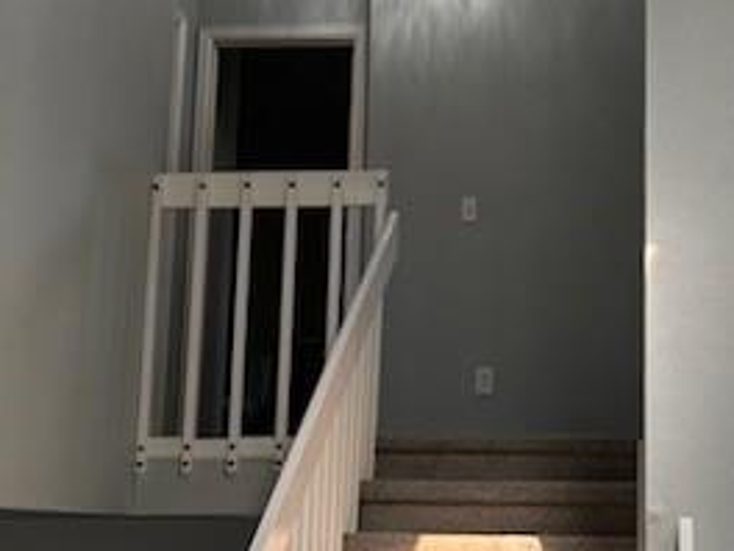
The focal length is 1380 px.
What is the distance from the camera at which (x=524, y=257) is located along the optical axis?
21.3 feet

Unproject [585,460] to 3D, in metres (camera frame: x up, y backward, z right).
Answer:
(-0.69, -5.03, 0.81)

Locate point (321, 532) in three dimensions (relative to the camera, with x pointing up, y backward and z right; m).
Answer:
(-0.77, -4.15, -0.13)

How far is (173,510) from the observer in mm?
4735

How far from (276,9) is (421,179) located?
1.15 m

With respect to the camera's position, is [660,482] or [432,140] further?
[432,140]

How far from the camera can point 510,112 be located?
6.63 meters

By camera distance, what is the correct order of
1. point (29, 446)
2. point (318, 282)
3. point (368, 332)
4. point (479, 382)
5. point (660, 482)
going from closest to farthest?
point (660, 482)
point (29, 446)
point (368, 332)
point (479, 382)
point (318, 282)

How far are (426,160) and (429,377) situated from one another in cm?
105

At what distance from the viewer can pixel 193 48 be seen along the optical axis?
698 cm

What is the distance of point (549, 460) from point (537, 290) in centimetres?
150

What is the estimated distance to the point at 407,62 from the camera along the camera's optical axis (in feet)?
22.2

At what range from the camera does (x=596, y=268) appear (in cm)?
641

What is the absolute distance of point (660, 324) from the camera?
10.5 feet

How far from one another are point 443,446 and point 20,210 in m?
1.94

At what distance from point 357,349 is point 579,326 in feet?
6.73

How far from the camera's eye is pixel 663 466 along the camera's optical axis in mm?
3126

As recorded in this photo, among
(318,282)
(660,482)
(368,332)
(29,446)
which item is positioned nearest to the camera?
(660,482)

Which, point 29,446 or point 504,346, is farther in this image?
point 504,346

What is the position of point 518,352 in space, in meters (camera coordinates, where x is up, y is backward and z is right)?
(-0.36, -6.42, 0.71)

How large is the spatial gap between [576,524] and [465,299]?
2130 mm

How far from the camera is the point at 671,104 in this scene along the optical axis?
330cm

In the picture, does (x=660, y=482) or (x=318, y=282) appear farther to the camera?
(x=318, y=282)
